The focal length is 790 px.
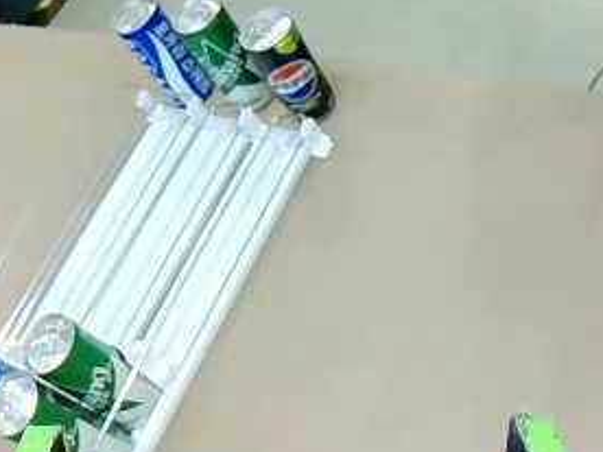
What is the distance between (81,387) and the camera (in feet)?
1.928

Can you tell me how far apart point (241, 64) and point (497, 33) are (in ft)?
4.363

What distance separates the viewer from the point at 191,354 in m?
0.692

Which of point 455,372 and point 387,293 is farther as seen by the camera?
point 387,293

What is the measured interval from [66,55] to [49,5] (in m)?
1.979

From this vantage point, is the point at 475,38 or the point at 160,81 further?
the point at 475,38

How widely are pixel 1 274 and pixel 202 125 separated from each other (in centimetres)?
28.7

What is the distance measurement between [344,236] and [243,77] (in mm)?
200

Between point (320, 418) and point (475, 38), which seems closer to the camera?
point (320, 418)

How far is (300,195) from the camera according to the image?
73.8 centimetres

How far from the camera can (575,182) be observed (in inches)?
24.80

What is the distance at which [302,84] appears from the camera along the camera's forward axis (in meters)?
0.728

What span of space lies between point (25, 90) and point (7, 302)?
332 millimetres

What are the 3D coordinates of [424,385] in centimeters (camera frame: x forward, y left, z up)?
(59.9, -9.5, -12.3)

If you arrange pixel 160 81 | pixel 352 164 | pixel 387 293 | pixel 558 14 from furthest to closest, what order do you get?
1. pixel 558 14
2. pixel 160 81
3. pixel 352 164
4. pixel 387 293

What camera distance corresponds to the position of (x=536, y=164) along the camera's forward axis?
0.653 meters

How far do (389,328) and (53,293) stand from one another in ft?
1.202

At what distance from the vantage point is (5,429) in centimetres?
55.5

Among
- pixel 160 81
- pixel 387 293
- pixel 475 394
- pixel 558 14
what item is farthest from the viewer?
pixel 558 14

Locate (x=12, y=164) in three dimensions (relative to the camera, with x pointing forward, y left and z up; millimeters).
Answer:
(947, 363, 74)

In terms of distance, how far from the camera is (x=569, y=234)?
611mm

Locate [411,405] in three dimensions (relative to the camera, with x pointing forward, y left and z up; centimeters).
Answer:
(59.4, -8.4, -13.8)

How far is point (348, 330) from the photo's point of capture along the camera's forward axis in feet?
2.124
